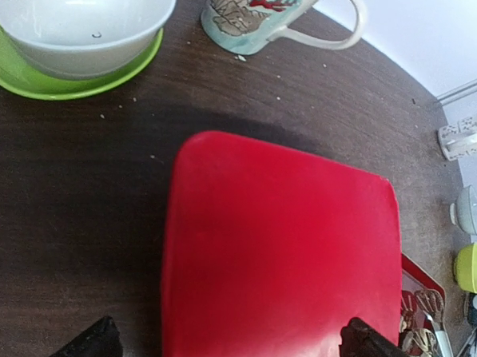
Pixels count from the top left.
Toward the reindeer mug @ [241, 25], the green saucer @ [57, 89] must move in the image in this vertical direction: up.
On the horizontal axis of the image, the green saucer @ [57, 89] is positioned relative to the gripper on the left.
from the camera's view, the reindeer mug @ [241, 25] is, relative to the green saucer @ [57, 89], on the right.
